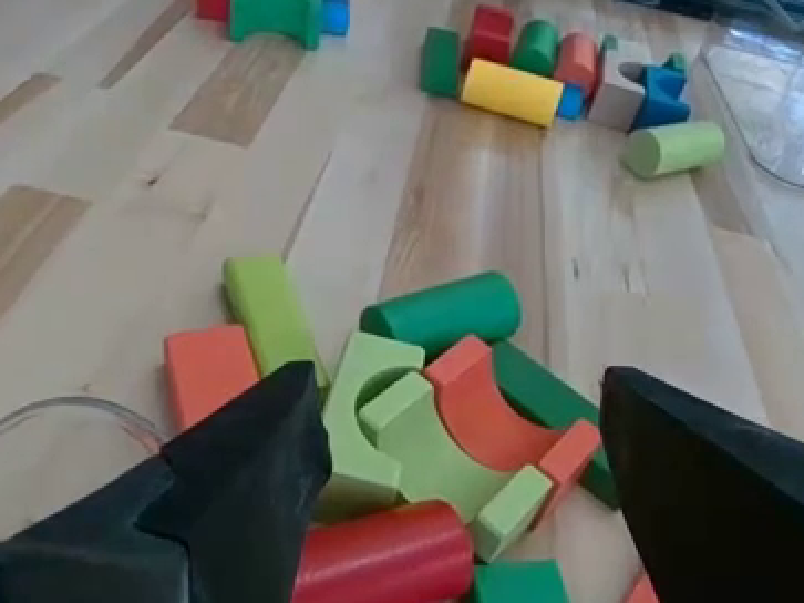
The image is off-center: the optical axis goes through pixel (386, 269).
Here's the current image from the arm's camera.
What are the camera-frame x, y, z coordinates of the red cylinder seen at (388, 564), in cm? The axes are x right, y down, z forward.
(-0.4, 8.3, 20.0)

